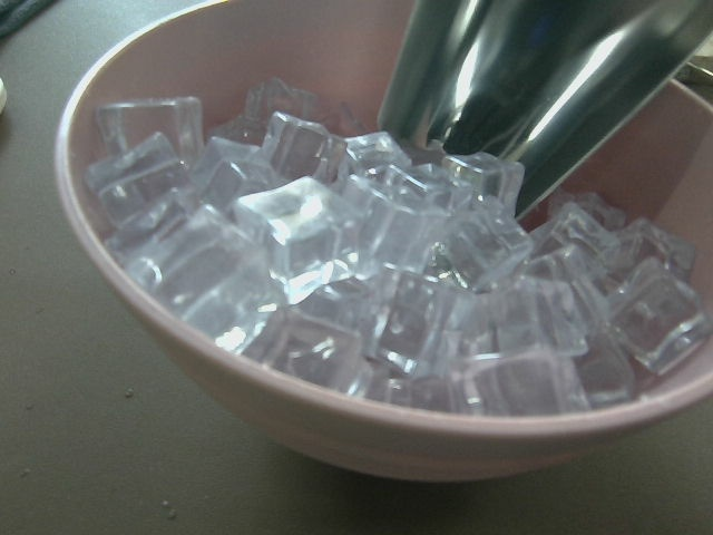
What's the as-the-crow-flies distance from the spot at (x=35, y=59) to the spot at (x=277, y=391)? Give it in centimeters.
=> ~37.0 cm
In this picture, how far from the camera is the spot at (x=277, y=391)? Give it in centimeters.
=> ~9.4 cm
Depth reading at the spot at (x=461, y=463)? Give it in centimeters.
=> ~10.9 cm
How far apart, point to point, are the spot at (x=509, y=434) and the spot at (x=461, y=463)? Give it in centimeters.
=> ~2.1 cm
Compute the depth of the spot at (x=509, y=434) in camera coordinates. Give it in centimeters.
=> ~9.2 cm
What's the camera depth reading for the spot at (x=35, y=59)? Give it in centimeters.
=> ~35.3 cm
